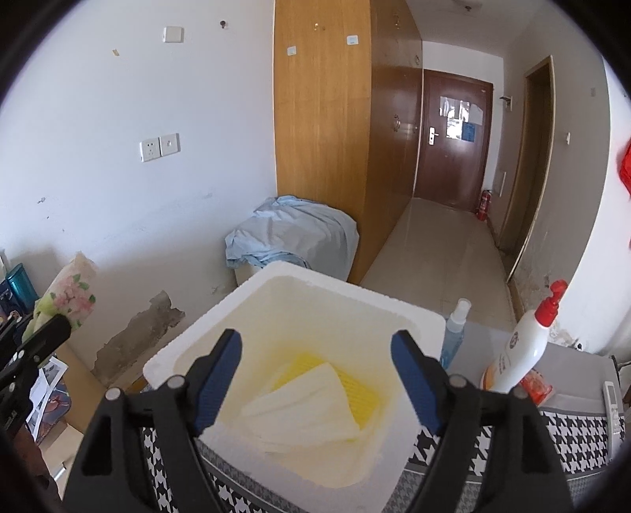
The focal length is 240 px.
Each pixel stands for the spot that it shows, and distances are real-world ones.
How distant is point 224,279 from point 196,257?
25.6 cm

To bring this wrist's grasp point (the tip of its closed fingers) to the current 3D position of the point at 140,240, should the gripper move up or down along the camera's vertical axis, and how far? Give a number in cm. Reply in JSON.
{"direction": "up", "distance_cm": 14.7}

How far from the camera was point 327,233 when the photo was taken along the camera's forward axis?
115.6cm

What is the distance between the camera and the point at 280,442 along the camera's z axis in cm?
19.5

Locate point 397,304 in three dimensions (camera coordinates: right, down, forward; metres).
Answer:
(0.069, 0.030, 0.193)

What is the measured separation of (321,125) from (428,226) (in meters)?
1.848

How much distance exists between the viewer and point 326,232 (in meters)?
1.161

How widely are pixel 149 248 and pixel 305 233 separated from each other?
71.4 centimetres

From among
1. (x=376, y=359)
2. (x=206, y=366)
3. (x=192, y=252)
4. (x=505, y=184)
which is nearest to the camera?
(x=206, y=366)

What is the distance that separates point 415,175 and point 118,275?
3.587 meters

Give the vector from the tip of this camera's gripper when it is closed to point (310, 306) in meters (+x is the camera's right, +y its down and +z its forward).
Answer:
(-0.006, -0.001, 0.097)

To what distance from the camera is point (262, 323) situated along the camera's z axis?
22.0cm

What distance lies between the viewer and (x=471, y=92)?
2091 mm

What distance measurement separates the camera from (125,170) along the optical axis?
61.9 centimetres

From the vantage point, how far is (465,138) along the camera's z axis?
2503 millimetres

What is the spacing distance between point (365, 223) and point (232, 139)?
0.867 m

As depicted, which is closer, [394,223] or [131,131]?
[131,131]

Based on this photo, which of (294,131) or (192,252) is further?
(294,131)

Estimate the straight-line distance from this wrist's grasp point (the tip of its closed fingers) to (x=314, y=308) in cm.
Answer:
9.7

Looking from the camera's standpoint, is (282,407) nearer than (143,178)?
Yes

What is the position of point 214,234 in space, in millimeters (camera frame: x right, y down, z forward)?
(-508, -172, 1131)

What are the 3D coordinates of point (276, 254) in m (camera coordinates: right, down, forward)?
(-0.171, -0.062, 1.042)

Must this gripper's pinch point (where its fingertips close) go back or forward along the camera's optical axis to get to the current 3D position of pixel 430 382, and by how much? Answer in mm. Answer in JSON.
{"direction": "back", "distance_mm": 60}

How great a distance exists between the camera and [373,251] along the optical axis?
176.0 centimetres

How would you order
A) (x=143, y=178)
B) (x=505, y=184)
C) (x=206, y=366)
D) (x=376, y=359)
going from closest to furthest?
(x=206, y=366)
(x=376, y=359)
(x=143, y=178)
(x=505, y=184)

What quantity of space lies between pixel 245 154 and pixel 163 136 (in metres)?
0.493

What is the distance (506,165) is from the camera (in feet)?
6.511
